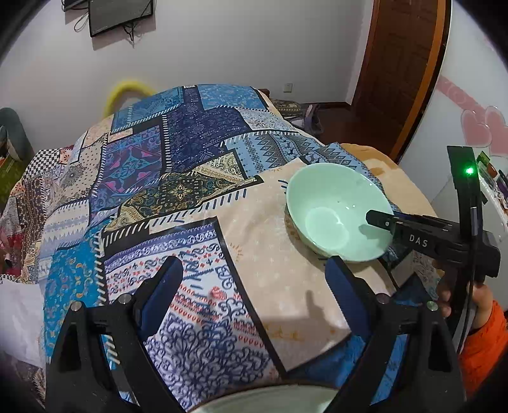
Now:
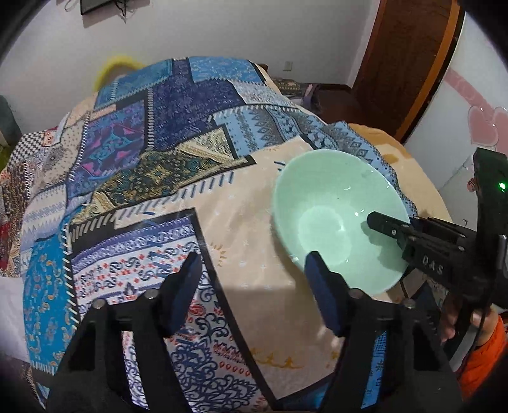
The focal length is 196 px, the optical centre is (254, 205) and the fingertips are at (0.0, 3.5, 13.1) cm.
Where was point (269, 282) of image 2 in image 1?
[277, 271]
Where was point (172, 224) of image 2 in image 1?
[199, 229]
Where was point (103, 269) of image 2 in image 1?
[139, 266]
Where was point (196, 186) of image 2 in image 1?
[216, 200]
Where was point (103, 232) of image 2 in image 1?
[137, 237]
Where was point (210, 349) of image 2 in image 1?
[231, 325]
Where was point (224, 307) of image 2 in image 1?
[242, 292]
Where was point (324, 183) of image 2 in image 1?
[324, 190]
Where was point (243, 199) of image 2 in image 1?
[255, 209]
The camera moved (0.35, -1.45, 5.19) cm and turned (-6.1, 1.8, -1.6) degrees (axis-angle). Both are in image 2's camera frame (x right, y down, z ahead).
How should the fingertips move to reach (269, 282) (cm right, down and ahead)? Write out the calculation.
Same point in image 1: (277, 271)
Lens distortion: small
Corrected for the turn = (277, 271) rotated by (6.1, -1.8, 1.6) degrees = (269, 249)
Shift in y = 249 − 282 = -33 px
Pixels from centre = 249 − 205 = 44 px
Depth = (focal length × move down − pixels from centre × move ahead) / shift = (196 × (-1.45) − 44 × 5.19) / (-33) = (-284.2 − 228.36) / (-33) = -512.56 / (-33) = 15.5 cm
Right of the camera ≈ 1.2 cm
Down from the camera ≈ 6.5 cm
Offset = (right, down, depth) − fingertips = (1.2, 6.5, 15.5) − (0.0, 3.5, 13.1) = (1.2, 3.0, 2.4) cm
Between the fingers? no
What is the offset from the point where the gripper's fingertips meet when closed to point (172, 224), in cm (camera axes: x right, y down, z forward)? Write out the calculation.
Same point in image 1: (199, 229)
Lens distortion: too large to triangulate
Estimated depth ≈ 16.8 cm
Right of the camera ≈ -7.5 cm
Down from the camera ≈ 1.7 cm
Offset = (right, down, depth) − fingertips = (-7.5, 1.7, 16.8) − (0.0, 3.5, 13.1) = (-7.5, -1.8, 3.7) cm
Between the fingers? no
